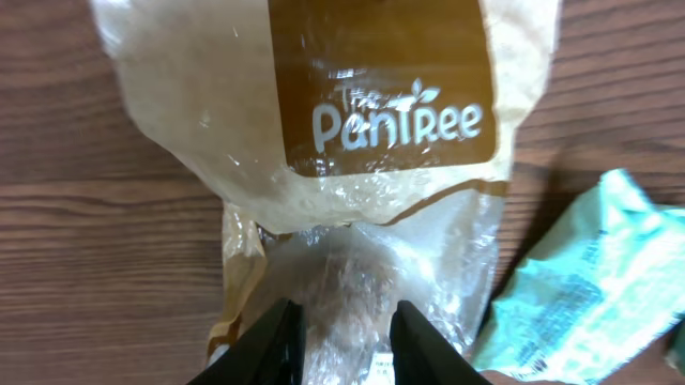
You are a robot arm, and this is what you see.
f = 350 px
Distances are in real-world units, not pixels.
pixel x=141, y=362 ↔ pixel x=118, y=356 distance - 13mm
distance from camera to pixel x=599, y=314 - 156mm
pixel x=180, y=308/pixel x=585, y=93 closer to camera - pixel x=585, y=93
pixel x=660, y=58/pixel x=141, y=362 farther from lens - pixel x=141, y=362
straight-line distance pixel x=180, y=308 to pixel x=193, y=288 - 16mm
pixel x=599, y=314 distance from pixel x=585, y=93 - 99mm
